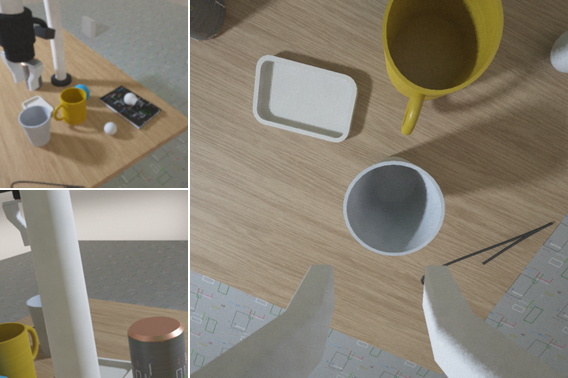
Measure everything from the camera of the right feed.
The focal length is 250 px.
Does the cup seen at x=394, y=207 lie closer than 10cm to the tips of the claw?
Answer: No
